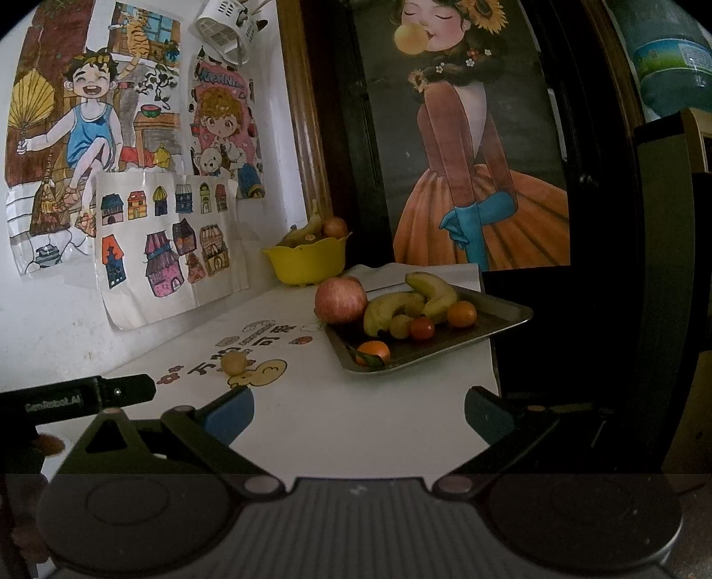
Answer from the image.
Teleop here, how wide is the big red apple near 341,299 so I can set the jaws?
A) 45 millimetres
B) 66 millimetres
B
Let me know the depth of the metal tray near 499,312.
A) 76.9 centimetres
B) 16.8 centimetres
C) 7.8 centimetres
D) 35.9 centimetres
D
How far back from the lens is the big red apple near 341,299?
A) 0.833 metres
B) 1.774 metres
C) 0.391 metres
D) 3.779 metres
C
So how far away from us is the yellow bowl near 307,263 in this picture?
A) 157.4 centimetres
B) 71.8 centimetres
B
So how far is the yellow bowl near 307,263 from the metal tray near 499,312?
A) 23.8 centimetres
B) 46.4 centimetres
B
